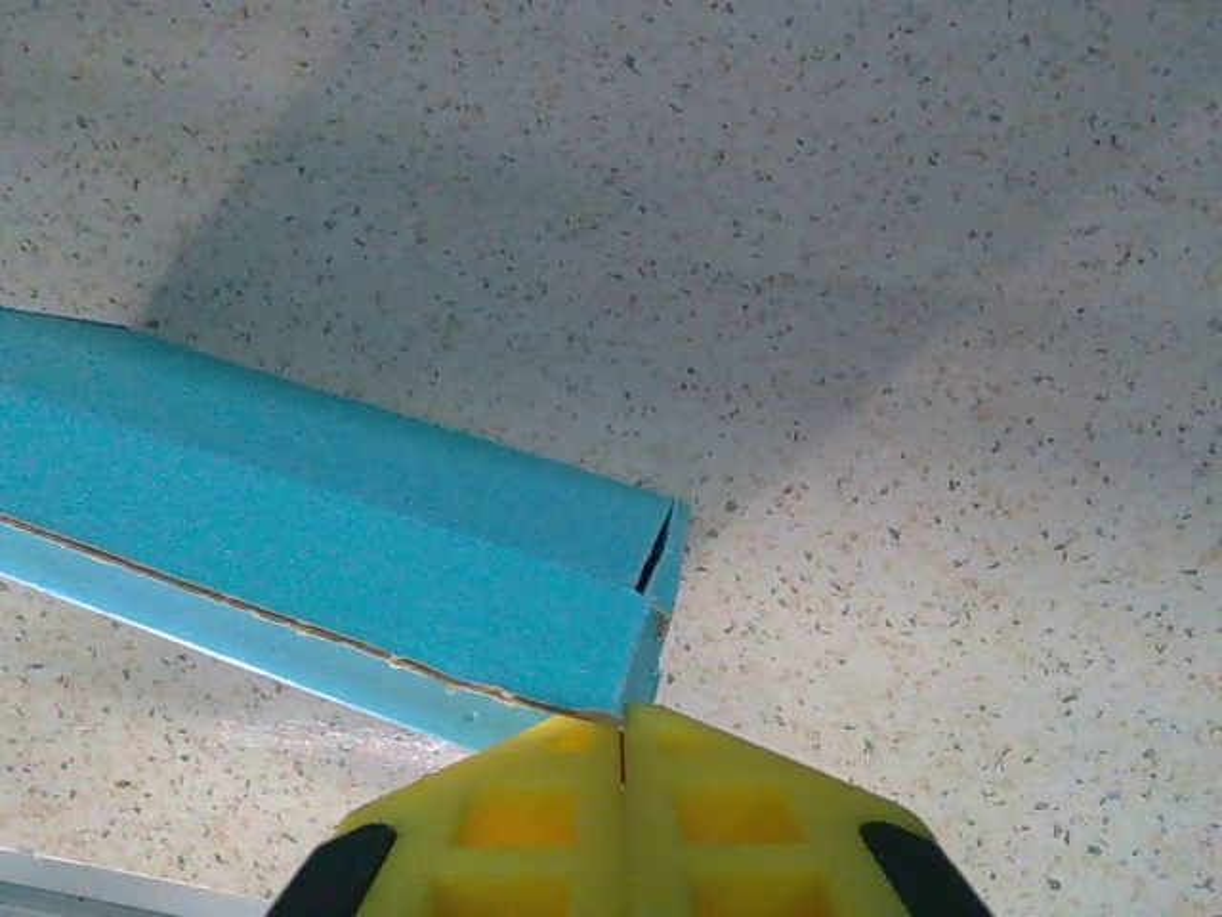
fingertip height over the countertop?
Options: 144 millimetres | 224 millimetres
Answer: 144 millimetres
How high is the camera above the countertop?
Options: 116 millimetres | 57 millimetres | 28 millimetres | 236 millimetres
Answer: 236 millimetres
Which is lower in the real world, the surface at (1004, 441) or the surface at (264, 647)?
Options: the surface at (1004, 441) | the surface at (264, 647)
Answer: the surface at (1004, 441)
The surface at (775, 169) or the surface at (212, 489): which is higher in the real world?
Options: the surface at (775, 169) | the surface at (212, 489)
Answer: the surface at (212, 489)
